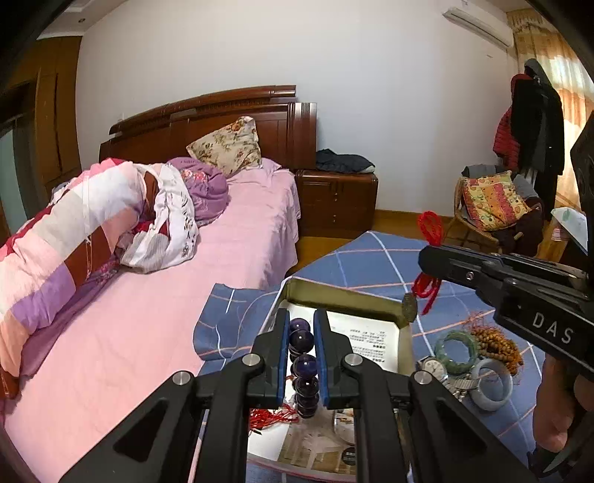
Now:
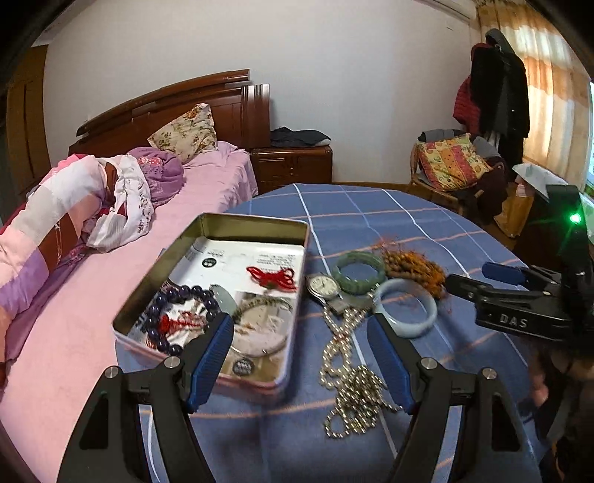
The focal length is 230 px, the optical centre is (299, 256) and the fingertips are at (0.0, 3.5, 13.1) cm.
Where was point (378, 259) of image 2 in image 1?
[469, 336]
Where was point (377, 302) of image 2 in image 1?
[475, 384]
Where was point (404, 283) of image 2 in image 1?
[492, 362]
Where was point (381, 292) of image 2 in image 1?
[477, 374]
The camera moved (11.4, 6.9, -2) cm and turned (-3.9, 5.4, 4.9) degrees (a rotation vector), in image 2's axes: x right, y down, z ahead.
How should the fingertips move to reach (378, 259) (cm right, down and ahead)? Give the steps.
Same point in image 1: (469, 336)
Lens distortion: too large to triangulate
Depth by eye ≈ 27.2 cm
Right of the camera ≈ 9.9 cm
Down from the camera ≈ 0.3 cm
From the fingertips = (right, down, depth) - fingertips = (9.9, 0.3, 27.2) - (0.0, 3.5, 13.1) = (9.9, -3.2, 14.1) cm
Would closing now pinch that exact spot? no
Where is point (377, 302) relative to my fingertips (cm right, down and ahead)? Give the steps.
Same point in image 1: (475, 384)
Lens distortion: too large to triangulate
Depth by eye ≈ 21.6 cm
Right of the camera ≈ 7.8 cm
Down from the camera ≈ 4.6 cm
From the fingertips = (right, down, depth) - fingertips = (7.8, 4.6, 21.6) - (0.0, 3.5, 13.1) = (7.8, 1.1, 8.5) cm
Would closing now pinch that exact spot? no
